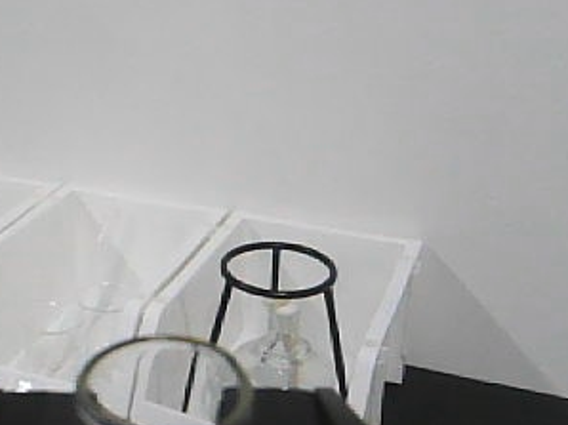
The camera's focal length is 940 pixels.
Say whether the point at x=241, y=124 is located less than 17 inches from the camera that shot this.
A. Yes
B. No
B.
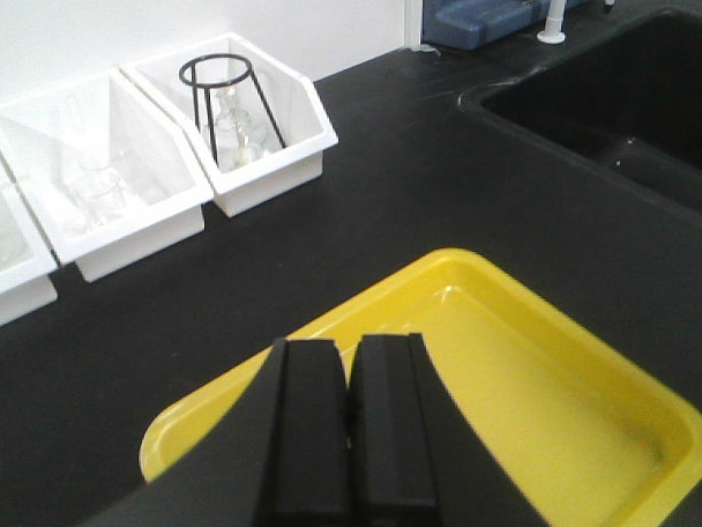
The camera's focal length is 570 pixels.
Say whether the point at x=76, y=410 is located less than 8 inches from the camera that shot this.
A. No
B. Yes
A.
